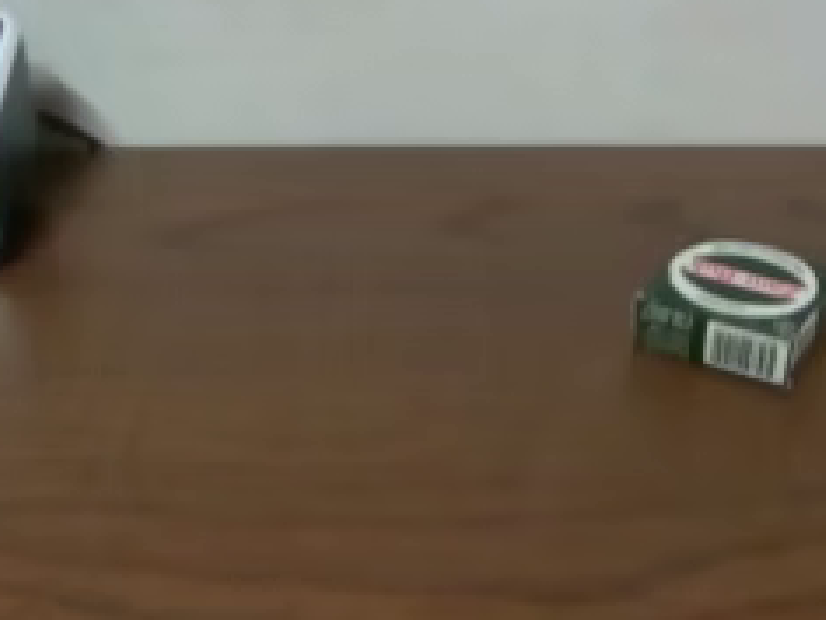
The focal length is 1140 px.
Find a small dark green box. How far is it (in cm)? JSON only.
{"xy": [733, 313], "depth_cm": 42.5}
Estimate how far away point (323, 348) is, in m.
0.454
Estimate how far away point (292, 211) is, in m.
0.562
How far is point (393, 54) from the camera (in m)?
0.599
